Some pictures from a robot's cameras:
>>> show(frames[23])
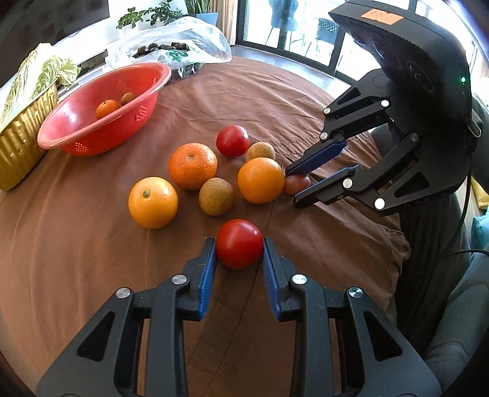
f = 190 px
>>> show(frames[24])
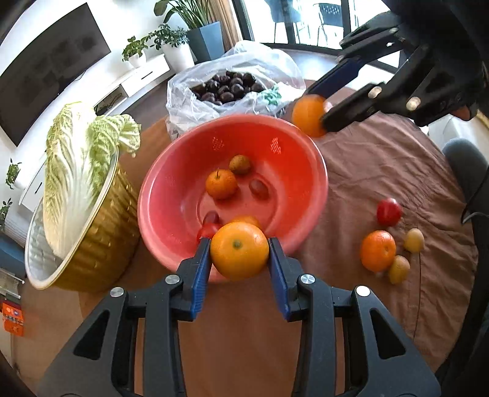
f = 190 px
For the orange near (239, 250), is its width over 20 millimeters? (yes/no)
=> Yes.
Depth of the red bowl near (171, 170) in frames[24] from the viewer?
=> Approx. 225 millimeters.
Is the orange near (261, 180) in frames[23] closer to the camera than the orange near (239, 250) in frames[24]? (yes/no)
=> No.
